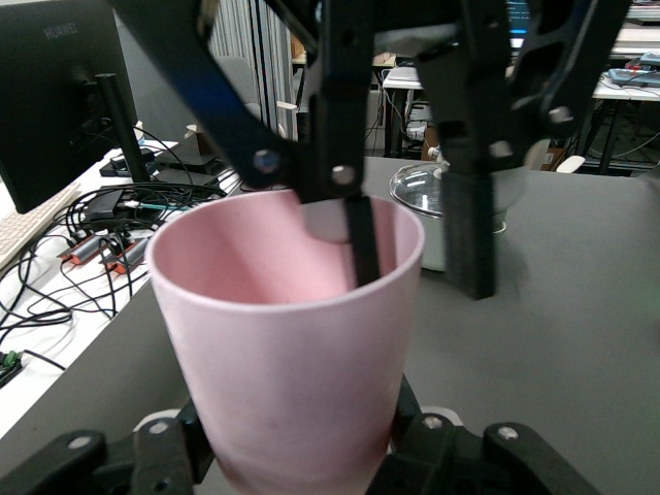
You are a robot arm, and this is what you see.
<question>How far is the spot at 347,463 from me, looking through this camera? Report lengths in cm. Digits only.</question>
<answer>10</answer>
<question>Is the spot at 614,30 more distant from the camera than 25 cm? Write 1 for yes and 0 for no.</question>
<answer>0</answer>
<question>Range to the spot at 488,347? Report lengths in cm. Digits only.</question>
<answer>65</answer>
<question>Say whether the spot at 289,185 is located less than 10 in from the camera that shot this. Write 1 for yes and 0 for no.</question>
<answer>1</answer>
